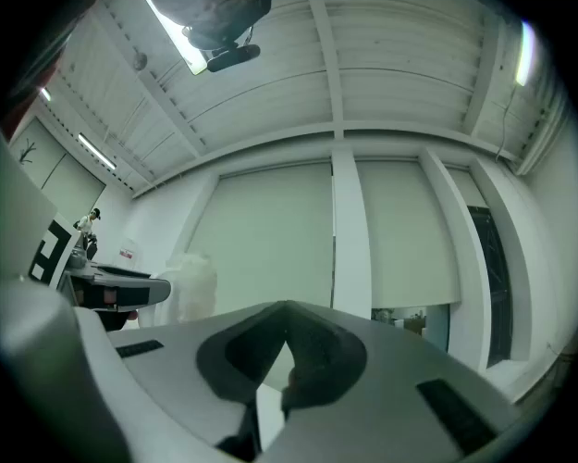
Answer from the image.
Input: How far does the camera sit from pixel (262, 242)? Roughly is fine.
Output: Pixel (262, 242) sits about 1.13m away.
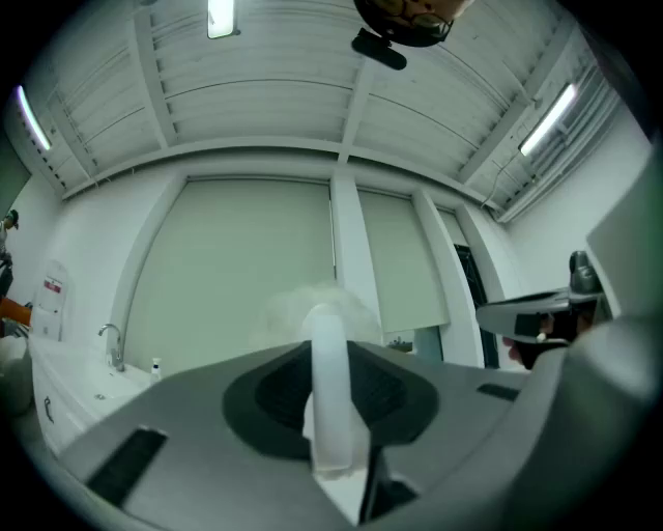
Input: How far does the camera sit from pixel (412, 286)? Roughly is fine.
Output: Pixel (412, 286) sits about 1.16m away.
